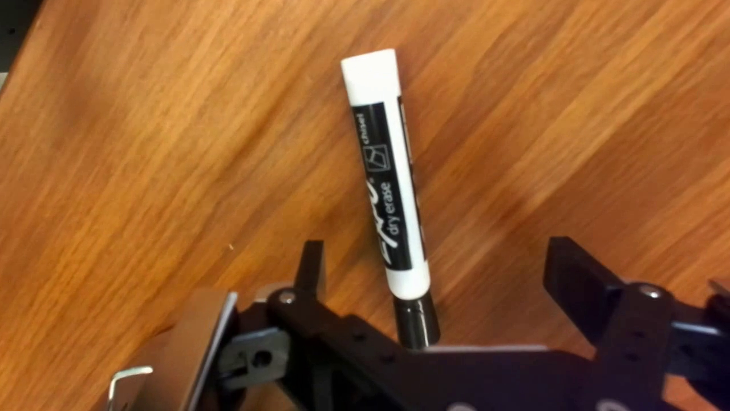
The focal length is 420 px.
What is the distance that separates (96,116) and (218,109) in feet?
0.156

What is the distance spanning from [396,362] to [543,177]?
0.110 meters

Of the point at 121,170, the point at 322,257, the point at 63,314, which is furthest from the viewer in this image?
the point at 63,314

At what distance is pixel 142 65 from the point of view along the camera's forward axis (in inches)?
6.03

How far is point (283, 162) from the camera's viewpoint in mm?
164

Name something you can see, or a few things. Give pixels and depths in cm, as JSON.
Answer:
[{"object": "Expo dry-erase marker", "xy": [391, 183], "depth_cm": 15.1}]

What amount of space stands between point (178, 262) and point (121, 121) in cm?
6.2

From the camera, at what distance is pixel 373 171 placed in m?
0.151

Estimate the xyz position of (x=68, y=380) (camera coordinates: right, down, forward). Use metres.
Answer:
(-0.145, 0.085, 0.205)

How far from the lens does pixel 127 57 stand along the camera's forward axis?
0.152 meters

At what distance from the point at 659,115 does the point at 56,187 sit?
0.236 meters

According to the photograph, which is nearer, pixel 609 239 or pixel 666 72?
pixel 666 72

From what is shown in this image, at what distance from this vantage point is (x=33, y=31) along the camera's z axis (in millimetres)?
150

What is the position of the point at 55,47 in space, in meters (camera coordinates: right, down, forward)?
(-0.112, -0.058, 0.152)

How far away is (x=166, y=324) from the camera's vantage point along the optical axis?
7.57 inches

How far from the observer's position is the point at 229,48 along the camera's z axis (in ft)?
0.492

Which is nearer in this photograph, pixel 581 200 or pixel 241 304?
pixel 581 200

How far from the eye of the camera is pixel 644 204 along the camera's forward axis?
0.165 m
